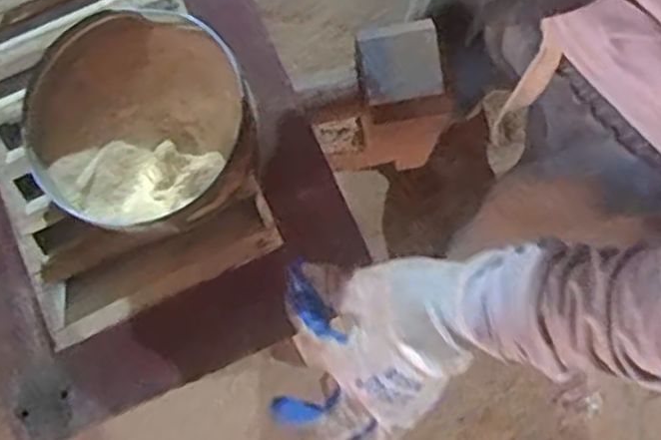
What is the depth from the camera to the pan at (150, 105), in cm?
50.6
